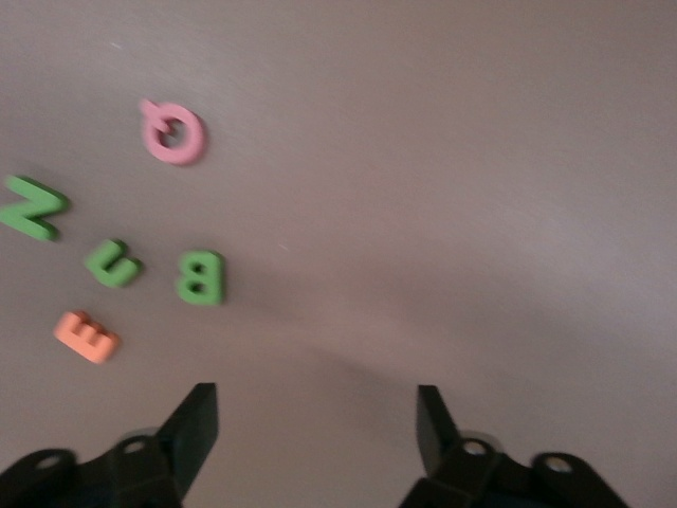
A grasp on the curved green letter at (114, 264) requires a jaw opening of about three centimetres.
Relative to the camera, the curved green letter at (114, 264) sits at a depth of twenty-five centimetres.
